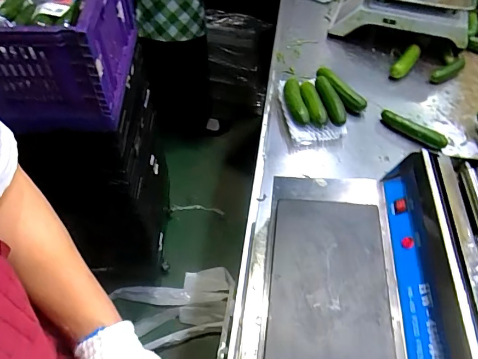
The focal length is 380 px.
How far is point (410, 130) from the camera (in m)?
0.724
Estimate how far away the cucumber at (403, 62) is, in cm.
87.0
